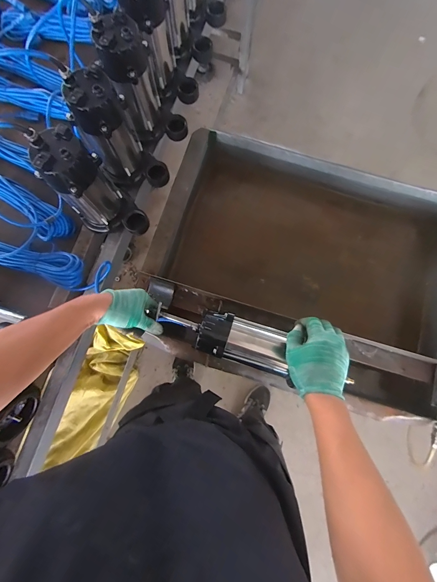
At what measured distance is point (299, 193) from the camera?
77.9 cm

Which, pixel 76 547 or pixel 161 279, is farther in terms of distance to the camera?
pixel 161 279

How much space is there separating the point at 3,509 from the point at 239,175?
783 millimetres

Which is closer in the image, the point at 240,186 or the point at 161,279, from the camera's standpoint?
the point at 161,279

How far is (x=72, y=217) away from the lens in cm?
65.9

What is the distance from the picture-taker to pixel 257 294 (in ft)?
2.769

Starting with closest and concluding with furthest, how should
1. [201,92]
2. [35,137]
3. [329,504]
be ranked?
1. [329,504]
2. [35,137]
3. [201,92]

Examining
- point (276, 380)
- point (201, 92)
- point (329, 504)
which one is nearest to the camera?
point (329, 504)

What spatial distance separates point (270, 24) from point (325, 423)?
8.188 ft

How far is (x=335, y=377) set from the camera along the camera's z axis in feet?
1.419

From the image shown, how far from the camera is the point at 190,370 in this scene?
1337 millimetres

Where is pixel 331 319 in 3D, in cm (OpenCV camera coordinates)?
(33.2, 8.4, 81.3)

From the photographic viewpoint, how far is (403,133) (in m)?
1.689

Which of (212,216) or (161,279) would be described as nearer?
(161,279)

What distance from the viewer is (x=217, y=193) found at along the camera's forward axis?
81.3 centimetres

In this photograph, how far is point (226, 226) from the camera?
0.820 meters

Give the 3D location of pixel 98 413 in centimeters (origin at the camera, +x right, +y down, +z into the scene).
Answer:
(-53.4, 54.5, 123.6)

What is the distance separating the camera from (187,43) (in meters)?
0.730

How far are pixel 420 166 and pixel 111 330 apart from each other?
1.905m

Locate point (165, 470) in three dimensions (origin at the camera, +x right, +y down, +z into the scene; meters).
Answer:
(-0.058, 0.197, 0.305)

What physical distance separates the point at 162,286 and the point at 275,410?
3.302ft

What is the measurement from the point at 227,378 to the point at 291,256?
762 millimetres

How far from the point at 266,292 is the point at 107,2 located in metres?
0.917
